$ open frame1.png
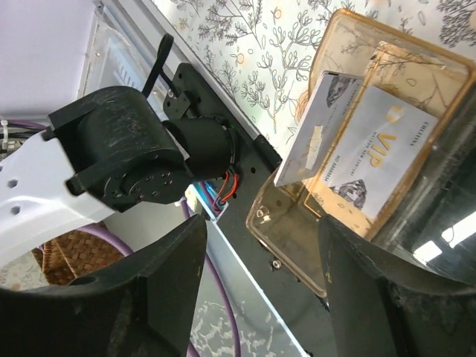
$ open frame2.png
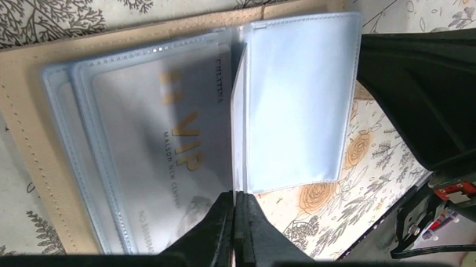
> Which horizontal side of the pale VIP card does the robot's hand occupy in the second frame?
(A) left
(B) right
B
